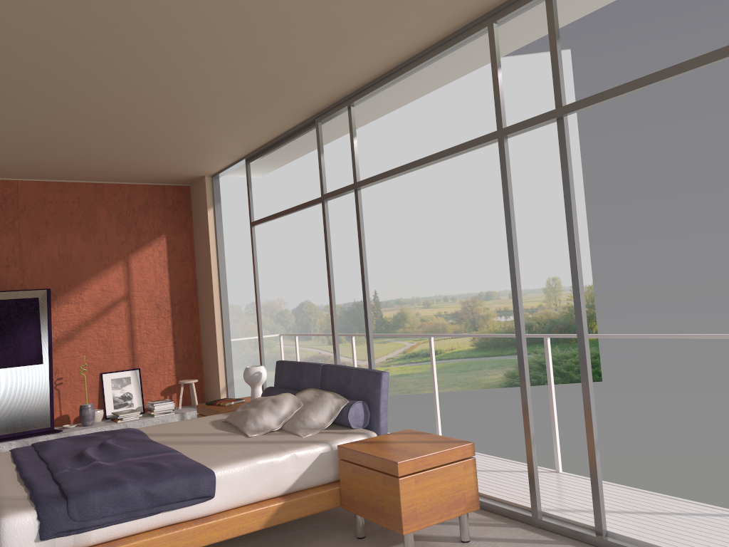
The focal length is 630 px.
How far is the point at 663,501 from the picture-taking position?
3840 mm

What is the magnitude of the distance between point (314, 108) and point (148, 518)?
3607 mm

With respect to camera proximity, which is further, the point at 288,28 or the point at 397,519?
the point at 288,28

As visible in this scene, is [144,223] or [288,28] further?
[144,223]

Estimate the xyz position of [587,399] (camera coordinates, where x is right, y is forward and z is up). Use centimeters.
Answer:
(123, 349, -70)

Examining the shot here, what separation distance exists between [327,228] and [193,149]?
194cm

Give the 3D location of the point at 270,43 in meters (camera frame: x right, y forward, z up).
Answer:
(-0.62, 4.12, 1.50)

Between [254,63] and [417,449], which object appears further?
[254,63]

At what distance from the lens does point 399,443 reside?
3.81 meters

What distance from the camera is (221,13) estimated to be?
3644mm

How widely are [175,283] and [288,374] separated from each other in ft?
11.0

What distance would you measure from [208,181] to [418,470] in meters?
5.51

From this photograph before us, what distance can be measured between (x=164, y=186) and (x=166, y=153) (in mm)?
1622

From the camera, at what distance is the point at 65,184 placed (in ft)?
24.8

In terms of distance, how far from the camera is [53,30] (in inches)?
146

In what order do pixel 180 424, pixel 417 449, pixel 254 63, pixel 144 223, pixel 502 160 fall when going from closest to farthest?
pixel 417 449, pixel 502 160, pixel 254 63, pixel 180 424, pixel 144 223

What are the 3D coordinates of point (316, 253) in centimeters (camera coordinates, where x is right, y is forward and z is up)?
(-190, 2495, 77)

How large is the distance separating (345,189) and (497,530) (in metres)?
2.93

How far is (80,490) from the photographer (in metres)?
3.22

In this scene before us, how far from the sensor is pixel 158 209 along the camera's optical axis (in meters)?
8.16

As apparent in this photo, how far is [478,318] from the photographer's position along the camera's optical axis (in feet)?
79.4

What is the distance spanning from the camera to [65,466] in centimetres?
374

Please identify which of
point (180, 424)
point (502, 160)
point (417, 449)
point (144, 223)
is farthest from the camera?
point (144, 223)
